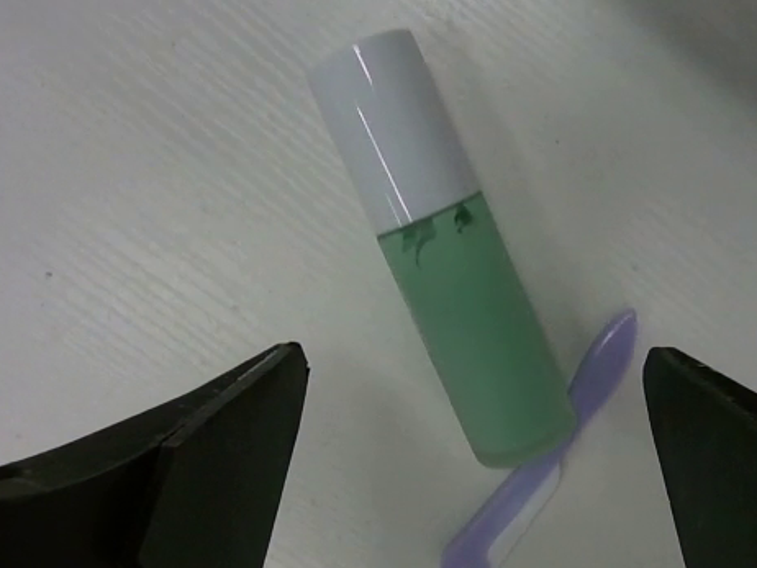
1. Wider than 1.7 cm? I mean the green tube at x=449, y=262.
yes
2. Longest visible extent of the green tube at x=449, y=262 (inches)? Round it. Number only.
3
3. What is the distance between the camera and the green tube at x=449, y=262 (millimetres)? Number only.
161
